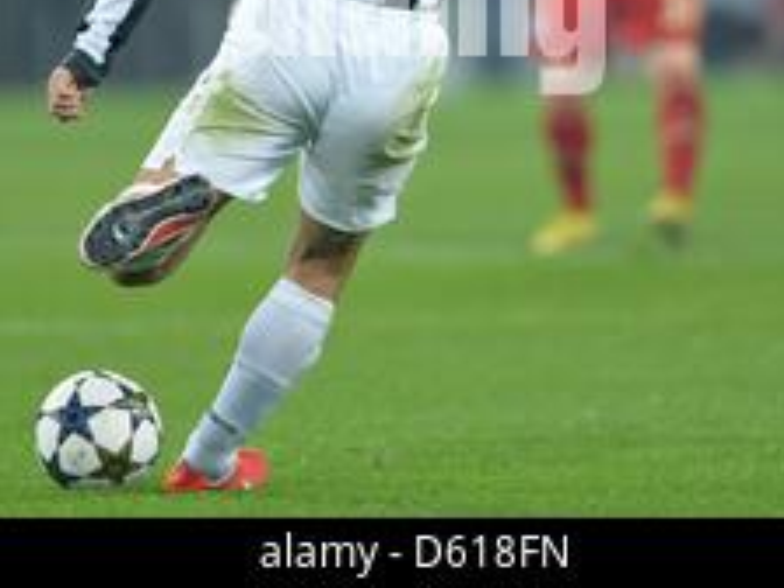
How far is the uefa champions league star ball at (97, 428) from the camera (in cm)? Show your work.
Edge pixels: (32, 428), (163, 428)
True size ≈ 30.3 cm
Apparent size = 163 − 32 = 131 px
Focal length ≈ 7380 px
Depth = focal length × true size / apparent size = 7380 × 30.3 / 131 = 1707.0 cm
